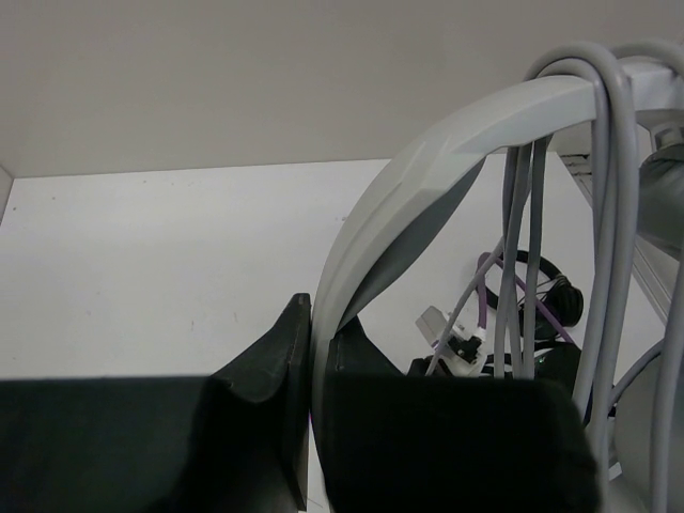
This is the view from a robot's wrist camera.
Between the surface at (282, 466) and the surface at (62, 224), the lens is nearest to the surface at (282, 466).
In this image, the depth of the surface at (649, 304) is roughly 0.755 meters.
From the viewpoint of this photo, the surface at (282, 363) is 0.087 meters away.
